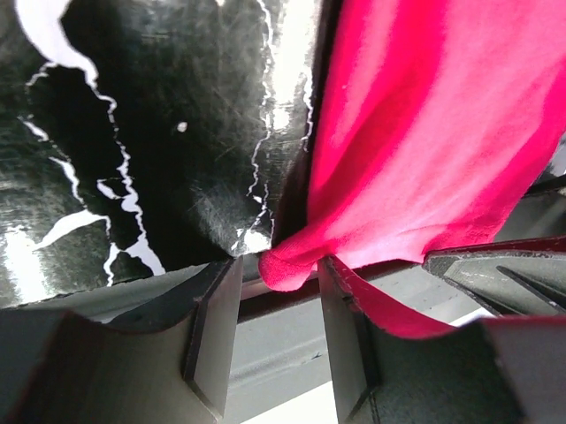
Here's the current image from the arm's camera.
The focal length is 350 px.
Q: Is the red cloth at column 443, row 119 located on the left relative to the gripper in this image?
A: Nope
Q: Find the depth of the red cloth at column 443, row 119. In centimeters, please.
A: Somewhere near 11.9 centimeters.
